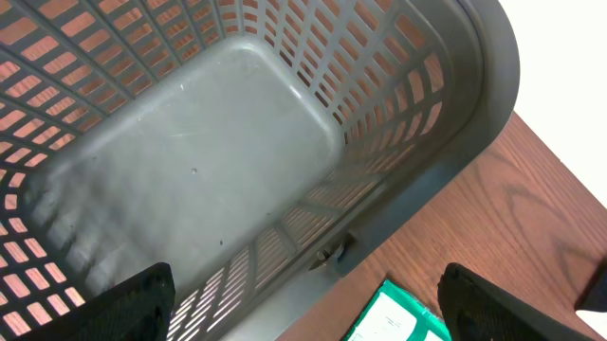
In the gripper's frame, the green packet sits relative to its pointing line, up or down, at 0.284 m down.
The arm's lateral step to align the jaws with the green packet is 0.119 m right.
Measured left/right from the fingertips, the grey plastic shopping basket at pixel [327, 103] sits 0.030 m right.
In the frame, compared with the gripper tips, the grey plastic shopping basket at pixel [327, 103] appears higher.
